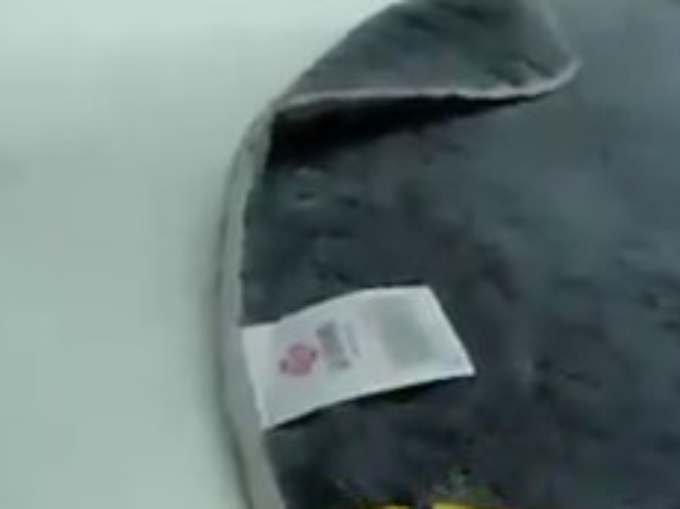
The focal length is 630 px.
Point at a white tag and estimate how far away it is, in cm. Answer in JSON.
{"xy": [372, 339], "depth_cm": 15.6}
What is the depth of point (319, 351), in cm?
15.2
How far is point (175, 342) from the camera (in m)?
0.152
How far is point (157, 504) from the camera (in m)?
0.118
